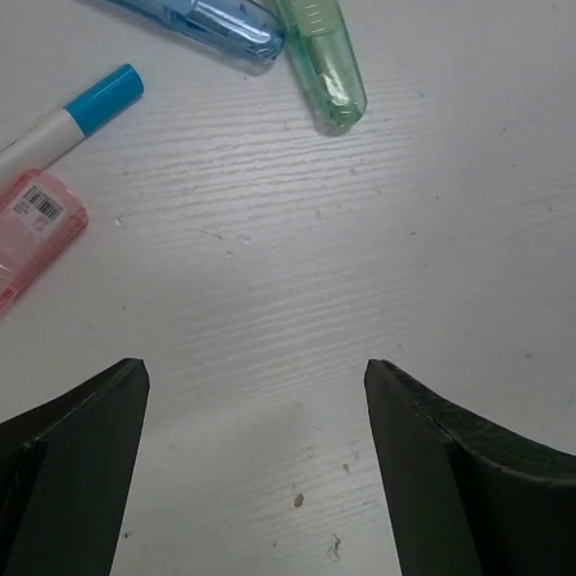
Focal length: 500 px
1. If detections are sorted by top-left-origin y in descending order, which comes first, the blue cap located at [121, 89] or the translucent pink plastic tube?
the translucent pink plastic tube
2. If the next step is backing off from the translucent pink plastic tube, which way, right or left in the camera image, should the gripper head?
right
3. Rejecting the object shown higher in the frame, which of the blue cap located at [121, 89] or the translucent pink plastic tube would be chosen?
the translucent pink plastic tube
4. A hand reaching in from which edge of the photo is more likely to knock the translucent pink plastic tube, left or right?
left
